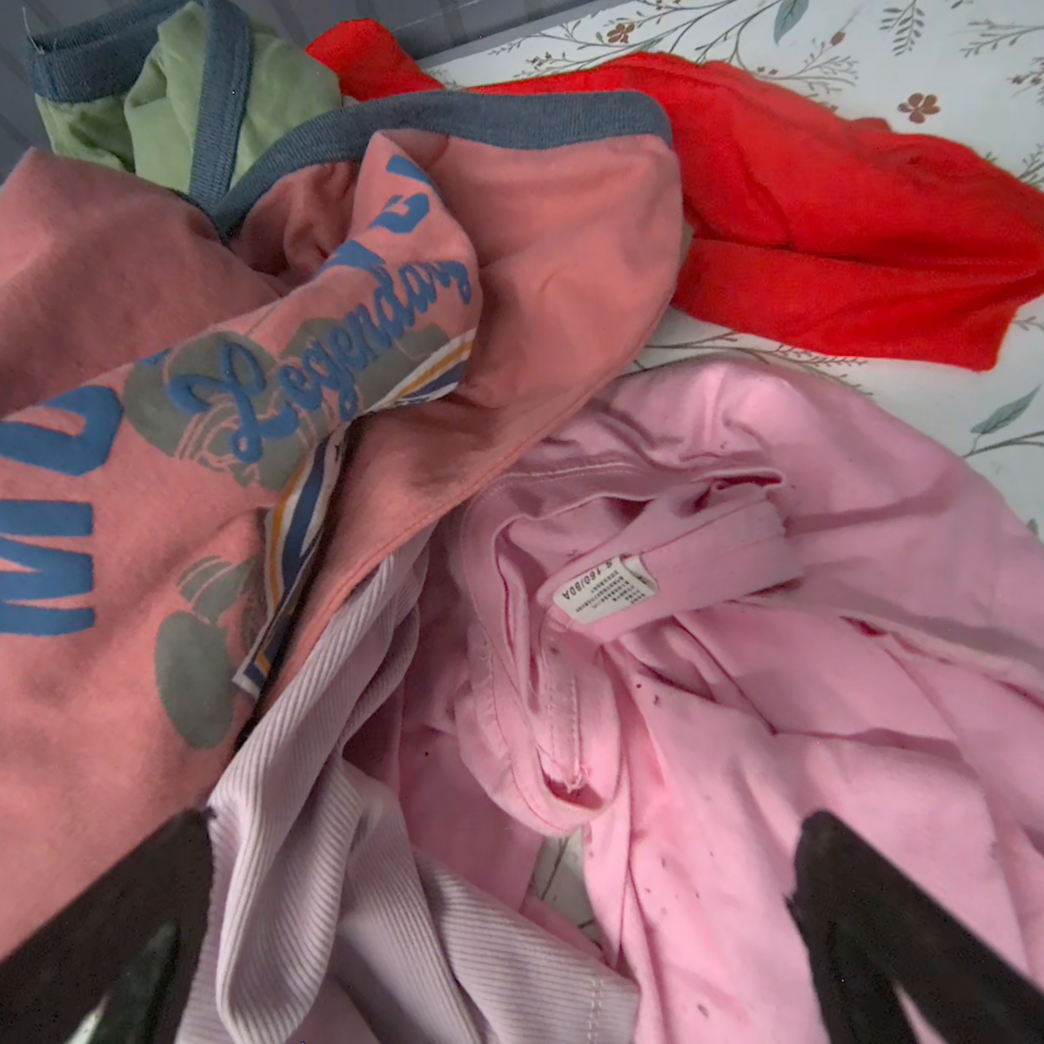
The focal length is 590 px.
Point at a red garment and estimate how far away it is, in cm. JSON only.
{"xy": [869, 241], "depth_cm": 23.0}
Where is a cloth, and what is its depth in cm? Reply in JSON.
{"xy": [846, 646], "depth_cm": 18.8}
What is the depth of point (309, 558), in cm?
17.4
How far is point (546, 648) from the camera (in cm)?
20.7
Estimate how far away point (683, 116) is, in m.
0.25
